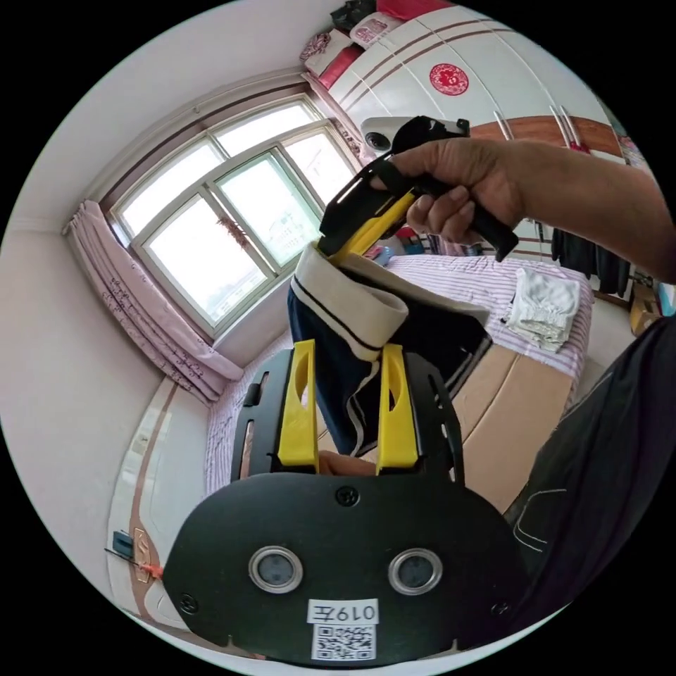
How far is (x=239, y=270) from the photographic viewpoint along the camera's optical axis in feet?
8.613

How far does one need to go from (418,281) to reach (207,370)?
2.898m

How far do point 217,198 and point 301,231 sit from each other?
1.421 m

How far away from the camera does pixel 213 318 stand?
2.684m

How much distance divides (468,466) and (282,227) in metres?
3.429

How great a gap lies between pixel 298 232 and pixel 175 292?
6.922 feet

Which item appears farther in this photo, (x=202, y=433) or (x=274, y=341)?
(x=274, y=341)

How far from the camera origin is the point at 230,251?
2.455 m

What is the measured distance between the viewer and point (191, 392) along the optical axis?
226.6 centimetres

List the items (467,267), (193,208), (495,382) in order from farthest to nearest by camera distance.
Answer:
(193,208) → (467,267) → (495,382)

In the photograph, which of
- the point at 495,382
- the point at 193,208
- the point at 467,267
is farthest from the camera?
the point at 193,208

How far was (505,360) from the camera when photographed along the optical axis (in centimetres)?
82.9

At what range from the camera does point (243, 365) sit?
9.242 feet

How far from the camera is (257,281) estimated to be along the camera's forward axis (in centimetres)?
280.2

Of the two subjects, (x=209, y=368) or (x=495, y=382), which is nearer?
(x=495, y=382)

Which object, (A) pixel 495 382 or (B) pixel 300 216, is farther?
(B) pixel 300 216

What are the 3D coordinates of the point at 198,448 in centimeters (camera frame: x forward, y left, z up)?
(184.7, 177.2, -128.6)

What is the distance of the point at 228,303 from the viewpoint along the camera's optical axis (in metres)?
2.723

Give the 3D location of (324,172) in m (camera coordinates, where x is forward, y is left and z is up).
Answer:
(2.582, 0.301, 2.877)

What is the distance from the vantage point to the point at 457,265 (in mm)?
1602

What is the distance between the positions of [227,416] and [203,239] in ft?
8.125

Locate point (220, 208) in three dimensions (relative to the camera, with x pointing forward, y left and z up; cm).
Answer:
(212.2, 175.5, 194.4)

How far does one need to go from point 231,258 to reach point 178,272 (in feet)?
2.789
